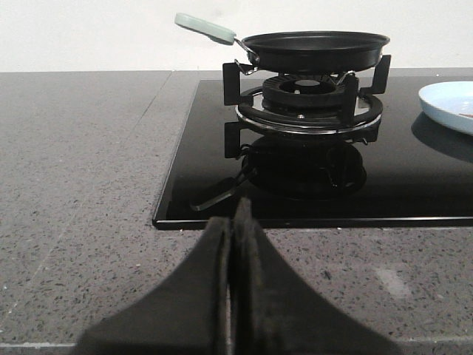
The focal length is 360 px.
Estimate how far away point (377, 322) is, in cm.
17.7
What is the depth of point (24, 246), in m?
0.23
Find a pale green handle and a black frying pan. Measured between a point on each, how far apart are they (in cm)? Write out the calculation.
Pale green handle: pixel (219, 33), depth ≈ 37.0 cm
Black frying pan: pixel (358, 57), depth ≈ 36.2 cm
Gap in the image plane ≈ 14.2 cm
Depth gap = 37.0 - 36.2 = 0.8 cm
Straight-line distance = sqrt(gap in the image plane^2 + depth gap^2) = sqrt(14.2^2 + 0.8^2) = 14.2 cm
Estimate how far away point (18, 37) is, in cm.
66.7
